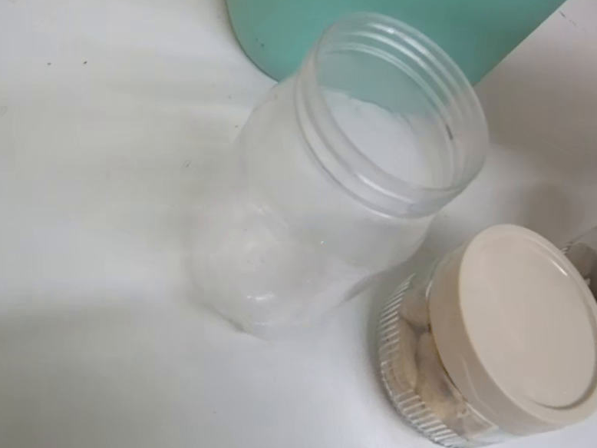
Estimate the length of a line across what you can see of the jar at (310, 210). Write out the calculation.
Actual size ≈ 13.5 cm
Edges: (225, 317), (439, 49)
Size in pixels = √((439 − 225)² + (317 − 49)²) = 343 px
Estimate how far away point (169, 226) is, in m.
0.237
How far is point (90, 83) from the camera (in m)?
0.253
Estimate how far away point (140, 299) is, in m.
0.217
